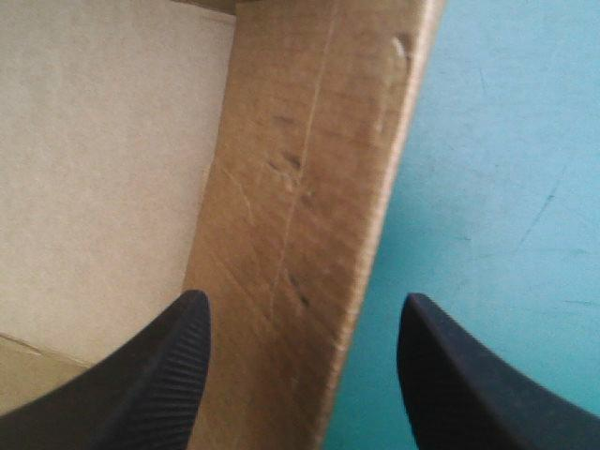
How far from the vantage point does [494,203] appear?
196mm

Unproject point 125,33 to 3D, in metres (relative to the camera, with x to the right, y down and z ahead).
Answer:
(-0.072, -0.071, 0.194)

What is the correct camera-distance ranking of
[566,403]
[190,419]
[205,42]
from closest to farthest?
[566,403] < [190,419] < [205,42]

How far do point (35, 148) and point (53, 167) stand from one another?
1.2cm

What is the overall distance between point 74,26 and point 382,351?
0.634ft

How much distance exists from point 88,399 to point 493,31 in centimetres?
18.8

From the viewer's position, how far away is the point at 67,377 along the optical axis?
215mm

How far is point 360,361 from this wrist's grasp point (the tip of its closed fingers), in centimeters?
10.1

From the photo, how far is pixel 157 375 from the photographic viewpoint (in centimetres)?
8.2

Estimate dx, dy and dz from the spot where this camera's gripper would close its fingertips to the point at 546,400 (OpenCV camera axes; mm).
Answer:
(38, -1, -48)

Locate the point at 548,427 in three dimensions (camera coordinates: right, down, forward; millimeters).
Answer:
(35, 32, 66)

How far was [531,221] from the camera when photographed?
19.5 cm

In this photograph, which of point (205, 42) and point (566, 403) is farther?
point (205, 42)

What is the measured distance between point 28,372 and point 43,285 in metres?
0.04

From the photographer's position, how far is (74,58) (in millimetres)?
199

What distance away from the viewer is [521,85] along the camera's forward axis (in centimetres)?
18.9

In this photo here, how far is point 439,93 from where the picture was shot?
0.633 feet

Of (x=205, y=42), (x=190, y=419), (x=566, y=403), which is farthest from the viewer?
(x=205, y=42)

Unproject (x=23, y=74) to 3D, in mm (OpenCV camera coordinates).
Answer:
(-120, -56, 204)

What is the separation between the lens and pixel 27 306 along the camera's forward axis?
0.22 metres

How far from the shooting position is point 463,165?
19.6 centimetres

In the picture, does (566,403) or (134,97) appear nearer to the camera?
(566,403)

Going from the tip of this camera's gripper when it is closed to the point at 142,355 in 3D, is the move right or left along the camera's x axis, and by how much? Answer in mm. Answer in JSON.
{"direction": "left", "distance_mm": 30}

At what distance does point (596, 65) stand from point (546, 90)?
0.02 metres

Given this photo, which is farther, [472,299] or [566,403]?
[472,299]

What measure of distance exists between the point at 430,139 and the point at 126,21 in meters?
0.14

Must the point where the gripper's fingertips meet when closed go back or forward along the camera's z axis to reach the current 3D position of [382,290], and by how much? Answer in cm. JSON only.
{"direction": "forward", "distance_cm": 8.4}
